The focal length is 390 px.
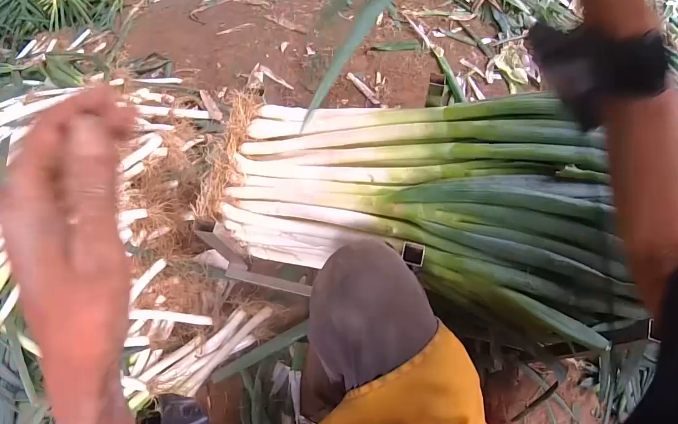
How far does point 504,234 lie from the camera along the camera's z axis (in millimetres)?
432

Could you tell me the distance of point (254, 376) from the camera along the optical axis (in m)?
0.779

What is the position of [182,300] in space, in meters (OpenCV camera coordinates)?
(-0.350, 0.196, 0.800)

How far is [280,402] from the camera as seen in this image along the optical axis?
0.745 m

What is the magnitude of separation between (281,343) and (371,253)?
0.505 m

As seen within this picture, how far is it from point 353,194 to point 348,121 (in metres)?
0.134

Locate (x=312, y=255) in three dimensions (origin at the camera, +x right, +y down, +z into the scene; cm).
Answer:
(-4.2, 6.9, 60.6)

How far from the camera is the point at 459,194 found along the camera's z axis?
0.454m

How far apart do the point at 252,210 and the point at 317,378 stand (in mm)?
356

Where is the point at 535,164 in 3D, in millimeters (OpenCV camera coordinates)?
(253, -68, 446)

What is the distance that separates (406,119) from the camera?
54.4 cm

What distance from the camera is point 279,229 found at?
57.8 cm

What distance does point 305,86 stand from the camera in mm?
1098

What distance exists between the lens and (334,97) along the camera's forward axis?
1.072 meters

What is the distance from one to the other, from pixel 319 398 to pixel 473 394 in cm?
39.9

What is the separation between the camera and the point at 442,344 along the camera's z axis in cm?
38.0

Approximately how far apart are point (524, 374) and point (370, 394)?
585 mm
